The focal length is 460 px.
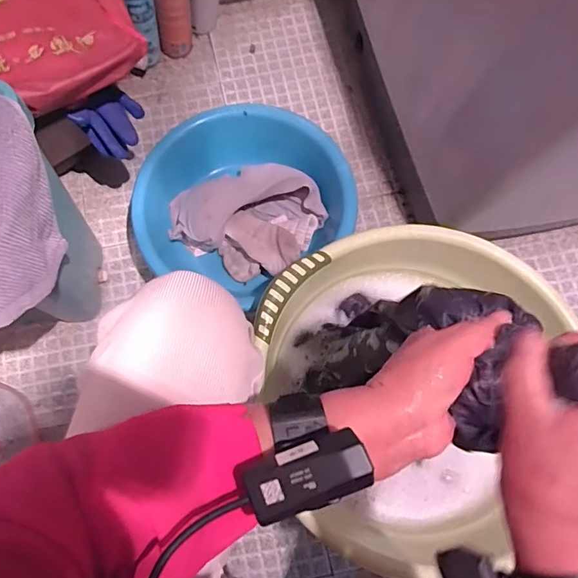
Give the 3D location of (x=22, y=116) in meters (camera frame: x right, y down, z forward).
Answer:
(-0.261, -0.168, 0.414)

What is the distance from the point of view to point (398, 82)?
0.776 meters

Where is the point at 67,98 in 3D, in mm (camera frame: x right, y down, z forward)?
(-284, -244, 553)

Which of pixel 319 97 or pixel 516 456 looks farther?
pixel 319 97

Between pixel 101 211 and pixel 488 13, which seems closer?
pixel 488 13

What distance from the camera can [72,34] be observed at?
1.958 ft

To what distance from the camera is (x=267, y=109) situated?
787 mm

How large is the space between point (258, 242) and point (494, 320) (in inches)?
18.19

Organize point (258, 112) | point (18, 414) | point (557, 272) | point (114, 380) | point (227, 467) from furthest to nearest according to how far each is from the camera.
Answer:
point (557, 272) → point (258, 112) → point (18, 414) → point (114, 380) → point (227, 467)

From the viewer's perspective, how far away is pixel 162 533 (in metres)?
0.253

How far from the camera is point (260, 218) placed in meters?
0.760

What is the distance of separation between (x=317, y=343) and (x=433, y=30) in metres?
0.460

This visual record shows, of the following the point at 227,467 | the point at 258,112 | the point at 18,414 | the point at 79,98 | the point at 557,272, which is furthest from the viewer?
the point at 557,272

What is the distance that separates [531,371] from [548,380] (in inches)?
0.39

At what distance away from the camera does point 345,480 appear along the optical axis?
9.72 inches

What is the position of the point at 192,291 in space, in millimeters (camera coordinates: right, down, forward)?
(-79, 2, 356)

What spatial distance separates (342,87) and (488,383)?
76.0 cm

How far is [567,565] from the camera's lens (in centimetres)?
30.0

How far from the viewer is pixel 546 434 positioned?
0.314 m

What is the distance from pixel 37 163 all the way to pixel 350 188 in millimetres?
461

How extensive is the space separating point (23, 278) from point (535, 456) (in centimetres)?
44.5

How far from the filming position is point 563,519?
1.011ft
